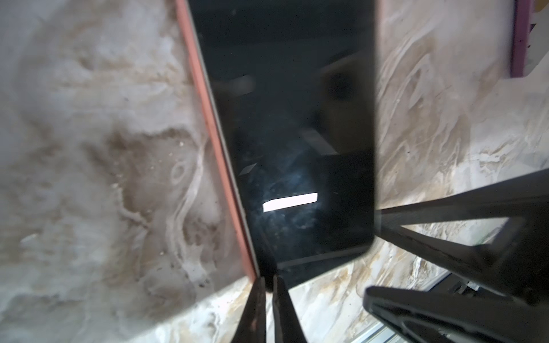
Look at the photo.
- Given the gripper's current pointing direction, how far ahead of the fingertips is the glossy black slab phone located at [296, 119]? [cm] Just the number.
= 2.4
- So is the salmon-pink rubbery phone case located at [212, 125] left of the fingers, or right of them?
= left
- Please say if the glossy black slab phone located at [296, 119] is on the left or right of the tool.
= right
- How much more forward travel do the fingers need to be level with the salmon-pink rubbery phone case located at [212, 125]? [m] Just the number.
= 0.015
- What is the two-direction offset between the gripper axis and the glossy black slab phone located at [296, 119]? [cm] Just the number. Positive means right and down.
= 1.2, -7.2
